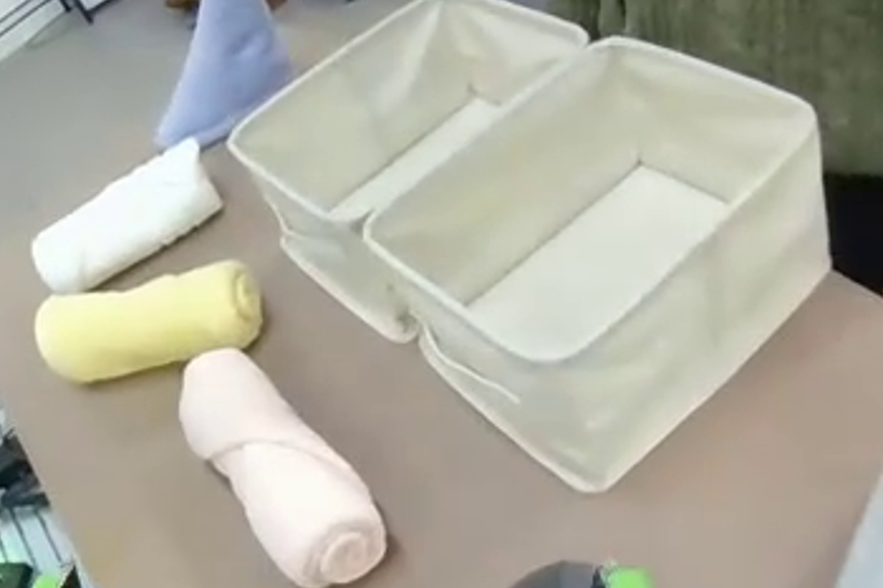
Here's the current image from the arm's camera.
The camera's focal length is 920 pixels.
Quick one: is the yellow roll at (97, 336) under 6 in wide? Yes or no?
yes
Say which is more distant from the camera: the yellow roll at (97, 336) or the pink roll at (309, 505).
the yellow roll
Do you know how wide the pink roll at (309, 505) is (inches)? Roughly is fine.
3 in
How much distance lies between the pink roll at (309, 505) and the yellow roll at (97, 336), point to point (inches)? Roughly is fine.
13 in
